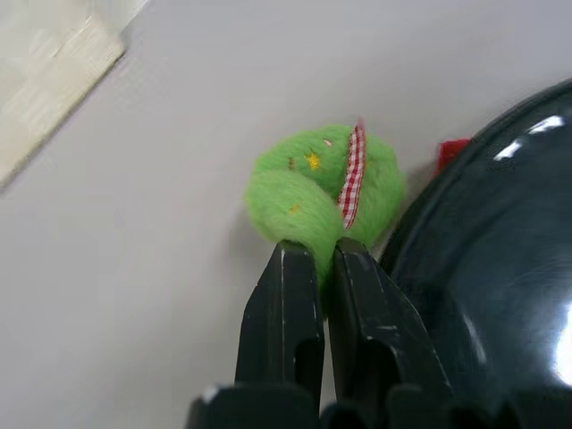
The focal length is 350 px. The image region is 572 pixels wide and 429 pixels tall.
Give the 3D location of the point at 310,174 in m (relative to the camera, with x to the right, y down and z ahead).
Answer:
(0.008, -0.013, 0.115)

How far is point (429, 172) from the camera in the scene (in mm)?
130

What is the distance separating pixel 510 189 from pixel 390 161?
1.70 inches

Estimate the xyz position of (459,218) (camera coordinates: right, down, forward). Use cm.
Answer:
(5.9, 0.1, 11.9)

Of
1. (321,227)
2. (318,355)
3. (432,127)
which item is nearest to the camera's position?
(318,355)

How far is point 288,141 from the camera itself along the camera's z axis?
12.2 centimetres

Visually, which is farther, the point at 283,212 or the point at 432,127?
the point at 432,127

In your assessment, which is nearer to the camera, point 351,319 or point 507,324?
point 351,319

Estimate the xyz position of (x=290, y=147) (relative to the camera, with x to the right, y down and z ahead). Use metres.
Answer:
(0.001, -0.023, 0.119)

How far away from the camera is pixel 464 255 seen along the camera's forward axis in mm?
117

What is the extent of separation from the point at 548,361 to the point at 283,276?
0.300ft

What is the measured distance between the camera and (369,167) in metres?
0.114

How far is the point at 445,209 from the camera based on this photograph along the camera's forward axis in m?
0.120

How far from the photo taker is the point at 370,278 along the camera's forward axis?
74mm

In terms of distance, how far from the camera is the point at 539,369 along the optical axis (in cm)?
10.4

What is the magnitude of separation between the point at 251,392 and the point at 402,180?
87mm

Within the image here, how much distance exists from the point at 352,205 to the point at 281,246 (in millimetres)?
34

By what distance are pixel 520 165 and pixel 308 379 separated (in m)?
0.105

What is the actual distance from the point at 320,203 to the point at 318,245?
0.65 inches

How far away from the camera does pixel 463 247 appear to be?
117mm

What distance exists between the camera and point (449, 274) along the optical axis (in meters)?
0.115

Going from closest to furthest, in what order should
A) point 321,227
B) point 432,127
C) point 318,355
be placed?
point 318,355, point 321,227, point 432,127
